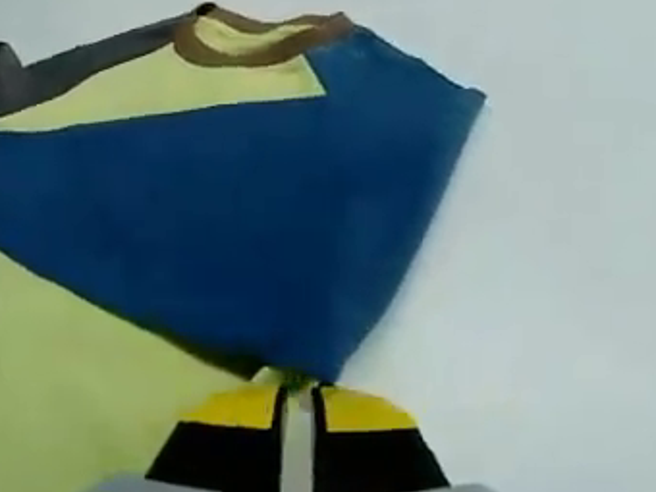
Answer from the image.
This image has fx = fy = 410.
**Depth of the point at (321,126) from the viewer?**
That's 0.189 meters.

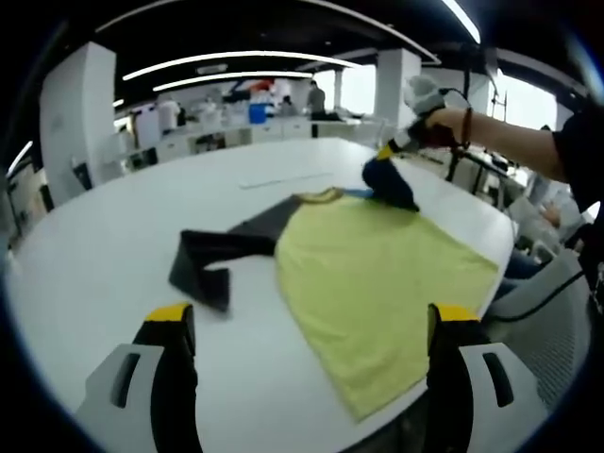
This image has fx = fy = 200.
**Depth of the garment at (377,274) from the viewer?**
That's 0.282 meters.

